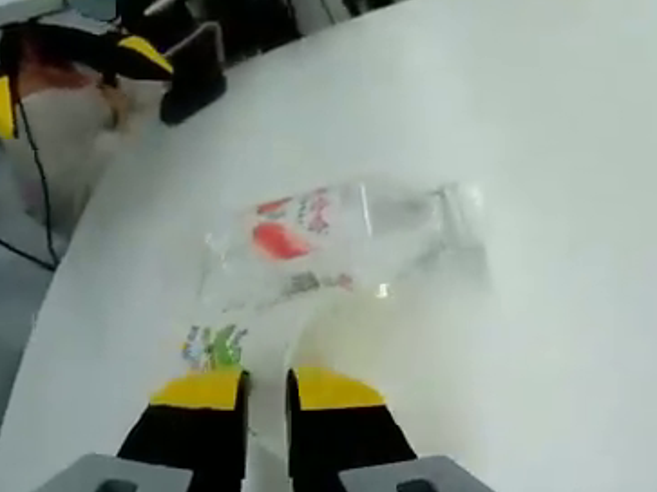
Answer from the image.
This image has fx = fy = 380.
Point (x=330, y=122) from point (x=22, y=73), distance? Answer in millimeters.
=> 266 millimeters
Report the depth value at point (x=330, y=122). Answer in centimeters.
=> 32.3 centimeters
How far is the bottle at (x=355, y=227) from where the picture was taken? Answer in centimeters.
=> 17.2 centimeters
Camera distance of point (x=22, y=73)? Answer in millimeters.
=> 202 millimeters
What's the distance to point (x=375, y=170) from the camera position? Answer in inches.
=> 10.5 inches
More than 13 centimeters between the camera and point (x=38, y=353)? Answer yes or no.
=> yes
